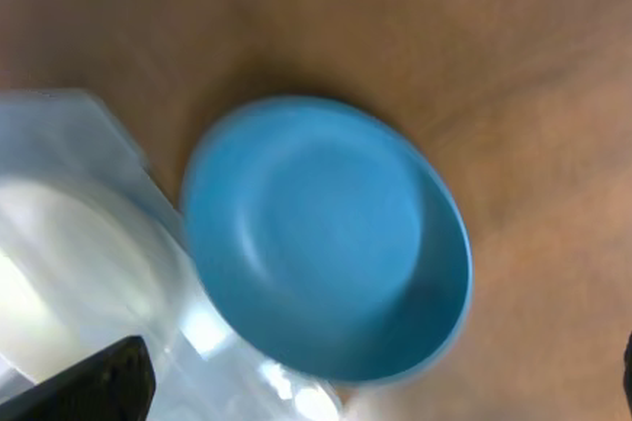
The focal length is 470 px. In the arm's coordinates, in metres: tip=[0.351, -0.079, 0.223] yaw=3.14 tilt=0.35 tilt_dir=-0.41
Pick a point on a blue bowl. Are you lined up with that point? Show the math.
Blue bowl: at (329, 241)
Where the gripper would land: (492, 147)
Error right in the picture ≈ -0.116 m
Error up in the picture ≈ -0.080 m
Picture right, in the arm's axes = (cos(yaw), sin(yaw)) = (cos(3.14), sin(3.14)) = (-1.000, 0.002)
Picture up, in the arm's axes = (-sin(yaw), cos(yaw)) = (-0.002, -1.000)
Move = error right * picture right + error up * picture up = -0.116 * (-1.000, 0.002) + (-0.080) * (-0.002, -1.000) = (0.116, 0.080) m
New position = tip + move = (0.351, -0.079) + (0.116, 0.080) = (0.467, 0.001) m
Distance to move = sqrt(0.116^2 + 0.080^2) = 0.141 m
Lined up (within 0.02 m)? 0.141 >= 0.02, so no
